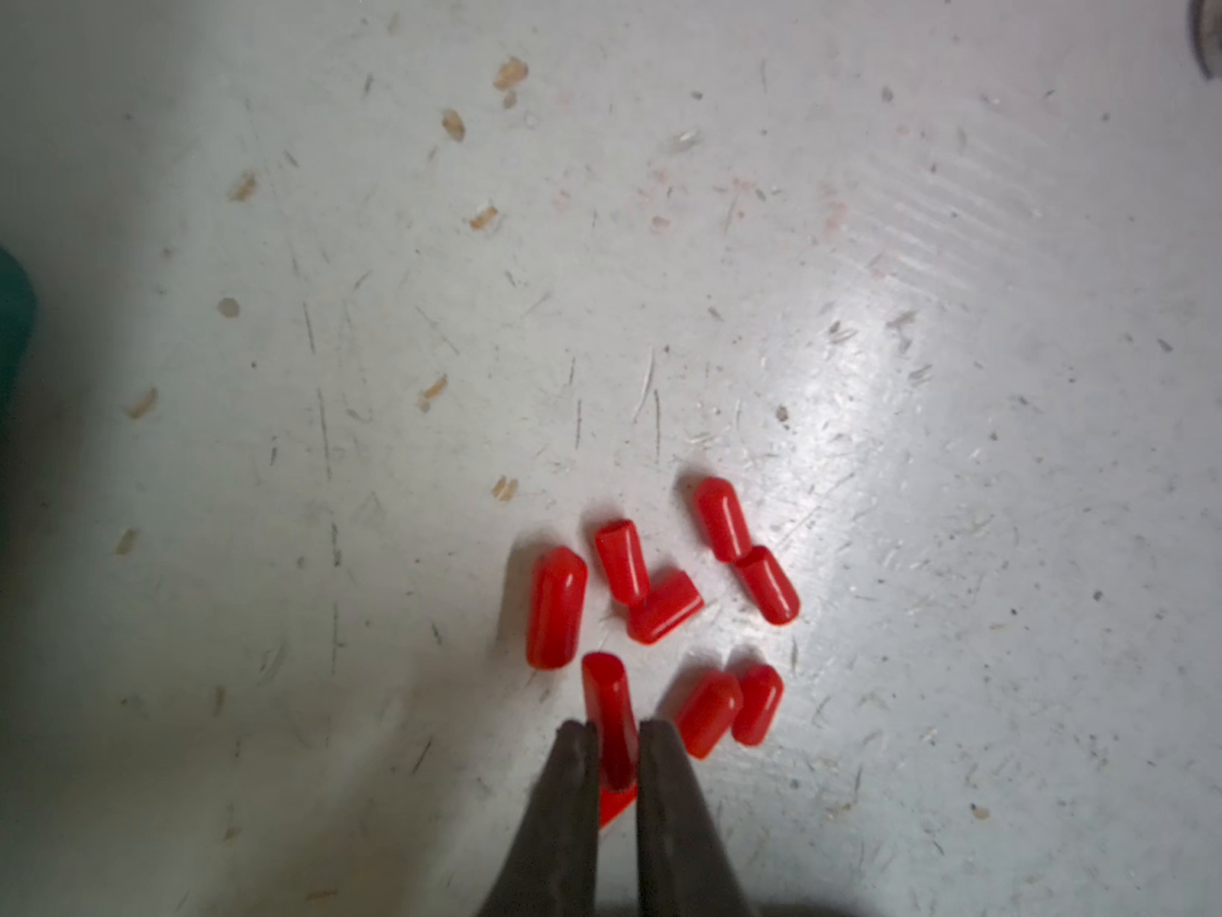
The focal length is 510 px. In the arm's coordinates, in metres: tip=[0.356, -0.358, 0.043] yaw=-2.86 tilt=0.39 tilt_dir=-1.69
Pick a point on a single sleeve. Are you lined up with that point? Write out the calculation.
Single sleeve: pixel (609, 698)
Spot straight below the gripper: (605, 694)
Gap right in the picture ~ 0.001 m
Gap up in the picture ~ -0.001 m
Picture right, in the arm's axes = (cos(yaw), sin(yaw)) = (cos(-2.86), sin(-2.86)) = (-0.961, -0.278)
Picture up, in the arm's axes = (-sin(yaw), cos(yaw)) = (0.278, -0.961)
Move = gap right * picture right + gap up * picture up = 0.001 * (-0.961, -0.278) + (-0.001) * (0.278, -0.961) = (-0.001, 0.001) m
New position = tip + move = (0.356, -0.358) + (-0.001, 0.001) = (0.355, -0.357) m
Distance to move = sqrt((-0.001)**2 + 0.001**2) = 0.001 m
Lined up (within 0.02 m)? 0.001 < 0.02, so yes
